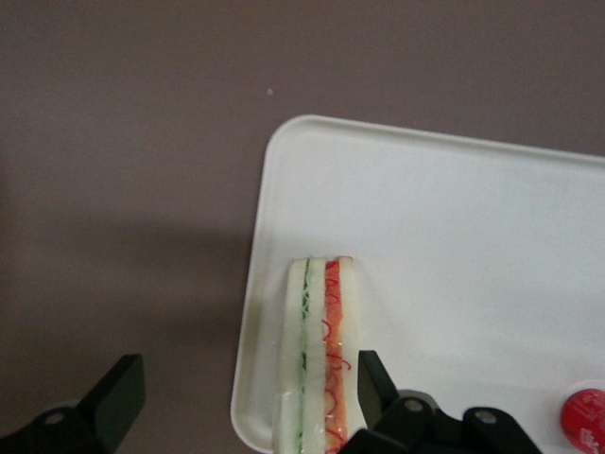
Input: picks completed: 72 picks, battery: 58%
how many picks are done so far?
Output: 72 picks are done.
Input: Checking: how far is the sandwich at (x=320, y=355) from my camera right now, in cm? Roughly is fine. Number only.
Output: 19
Input: Can you tell me whether the spot at pixel (x=494, y=437) or the tray at (x=454, y=218) is closer to the camera?
Output: spot at pixel (x=494, y=437)
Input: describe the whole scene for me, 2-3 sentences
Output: A white tray with rounded corners sits on a plain brown surface. A sandwich with red and green layers lies near its left edge, and a shiny red round object is partly visible at the lower right. Black gripper jaws come in from the bottom of the frame.
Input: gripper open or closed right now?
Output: It's open, with the two jaws well apart.
Input: 70 cm: is the spot at pixel (x=295, y=45) farther than that from the camera? True or false?
Output: False
Input: Where along the depth axis is the spot at pixel (x=264, y=274), counting from the camera, in cm? Roughly is fine. Number only.
Output: 29
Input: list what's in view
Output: A white tray, a sandwich, a red round object, a brown surface and the black gripper jaws.
